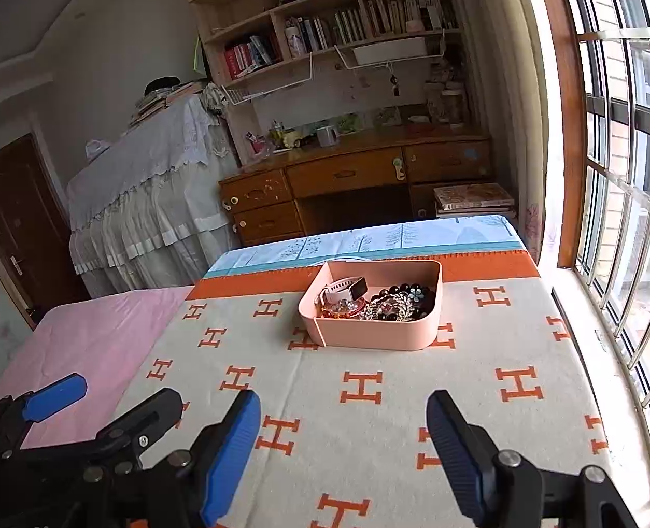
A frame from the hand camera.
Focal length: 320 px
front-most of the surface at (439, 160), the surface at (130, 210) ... the surface at (439, 160)
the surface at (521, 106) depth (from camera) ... 60.1 cm
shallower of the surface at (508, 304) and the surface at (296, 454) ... the surface at (296, 454)
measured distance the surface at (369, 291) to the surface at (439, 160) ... 86.0 cm
